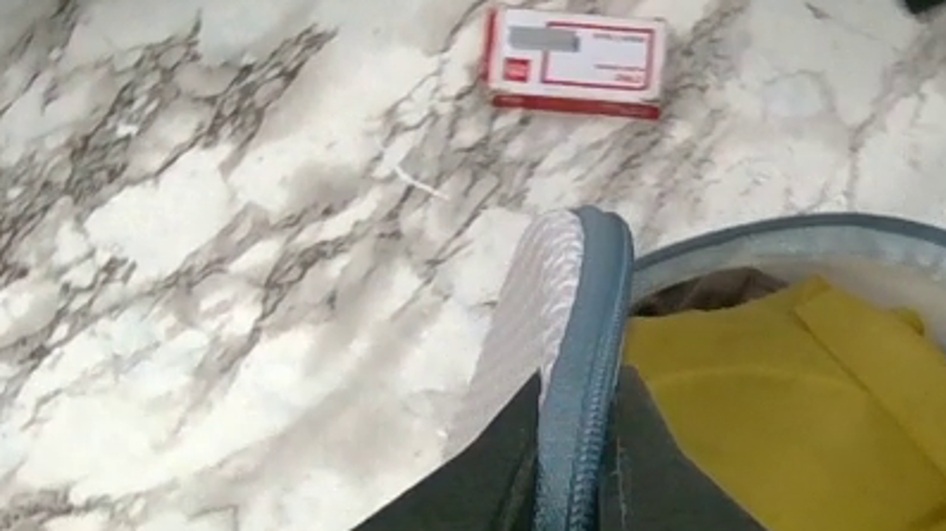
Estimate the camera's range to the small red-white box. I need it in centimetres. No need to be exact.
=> 41
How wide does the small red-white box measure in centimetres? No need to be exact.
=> 4
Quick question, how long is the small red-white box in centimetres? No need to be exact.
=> 7
